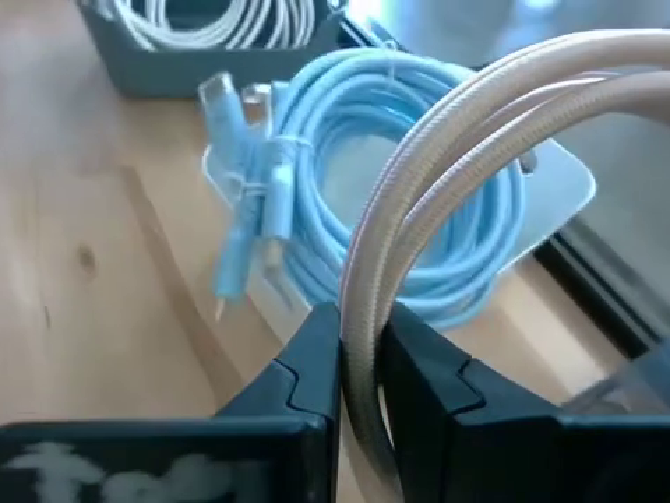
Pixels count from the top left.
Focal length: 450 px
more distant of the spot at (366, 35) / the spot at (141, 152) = The spot at (366, 35).
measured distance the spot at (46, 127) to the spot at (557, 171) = 36 cm.
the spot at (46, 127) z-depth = 33 cm.
